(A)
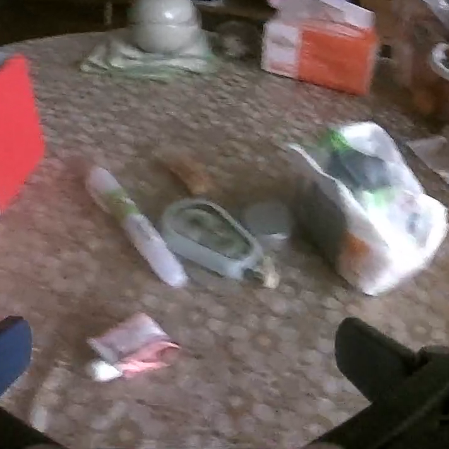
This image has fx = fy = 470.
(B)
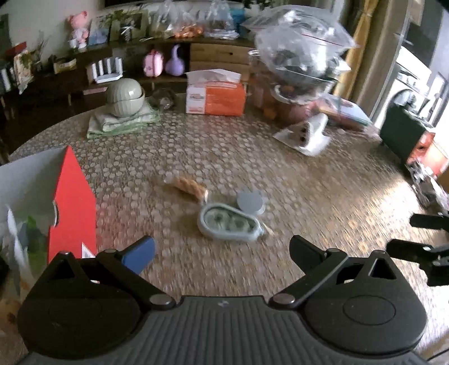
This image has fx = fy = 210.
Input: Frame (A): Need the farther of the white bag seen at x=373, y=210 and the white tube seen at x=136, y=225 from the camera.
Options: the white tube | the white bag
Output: the white tube
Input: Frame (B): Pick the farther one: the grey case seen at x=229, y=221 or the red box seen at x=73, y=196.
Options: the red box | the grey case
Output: the grey case
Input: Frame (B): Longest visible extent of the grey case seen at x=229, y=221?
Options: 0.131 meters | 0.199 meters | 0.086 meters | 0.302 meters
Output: 0.086 meters
